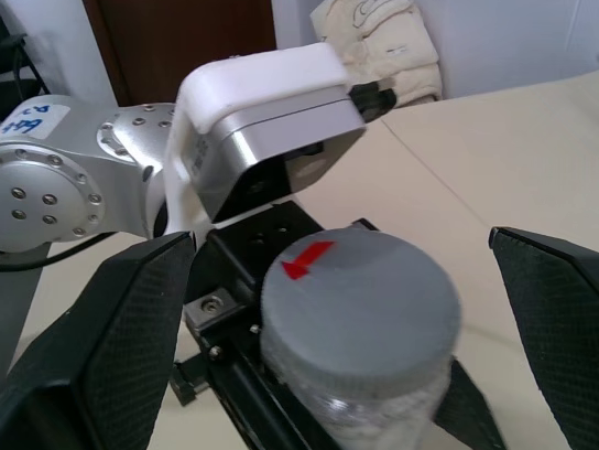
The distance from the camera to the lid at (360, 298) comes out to 105 mm.
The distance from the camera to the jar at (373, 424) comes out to 95 mm.
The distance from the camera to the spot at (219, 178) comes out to 109 mm.
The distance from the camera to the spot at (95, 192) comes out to 189 mm.
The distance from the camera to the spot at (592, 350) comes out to 68 mm.
